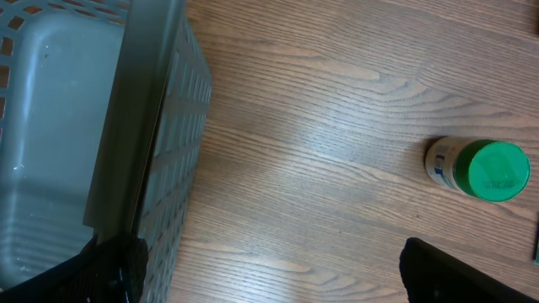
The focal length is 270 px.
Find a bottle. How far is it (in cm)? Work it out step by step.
Pixel: (480, 167)
Opposite edges: (473, 196), (482, 139)
Apparent size = sqrt((482 - 473)**2 + (196 - 139)**2) = 58 px
Actual size ~ 6.2 cm
Depth = focal length * actual size / apparent size = 270 * 6.2 / 58 = 28.9 cm
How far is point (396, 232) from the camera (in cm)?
38.5
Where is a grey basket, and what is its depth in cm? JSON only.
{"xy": [114, 156], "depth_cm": 10.1}
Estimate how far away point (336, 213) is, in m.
0.381
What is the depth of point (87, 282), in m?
0.070
